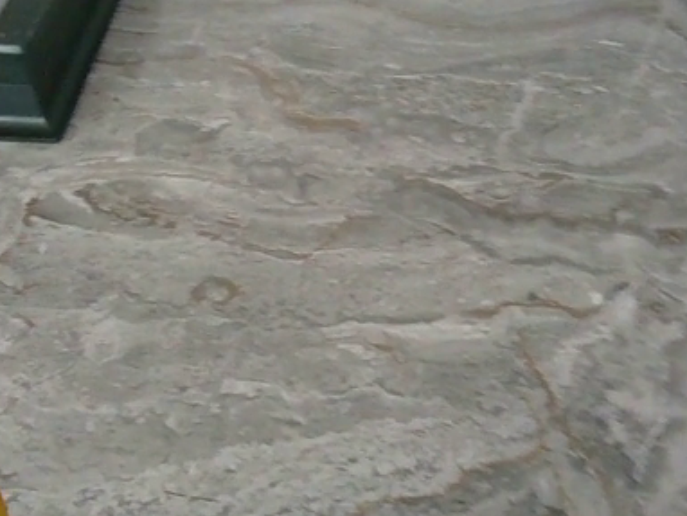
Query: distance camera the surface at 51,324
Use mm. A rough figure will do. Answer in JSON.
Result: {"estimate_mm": 215}
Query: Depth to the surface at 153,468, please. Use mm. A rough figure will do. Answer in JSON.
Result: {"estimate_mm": 187}
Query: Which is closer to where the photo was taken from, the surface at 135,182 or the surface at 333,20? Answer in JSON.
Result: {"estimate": "surface at 135,182"}
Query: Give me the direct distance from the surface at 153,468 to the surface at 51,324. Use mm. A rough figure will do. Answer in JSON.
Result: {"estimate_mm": 60}
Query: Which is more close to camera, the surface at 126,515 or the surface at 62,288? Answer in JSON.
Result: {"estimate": "surface at 126,515"}
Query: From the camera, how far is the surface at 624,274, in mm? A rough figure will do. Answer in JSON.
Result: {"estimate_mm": 237}
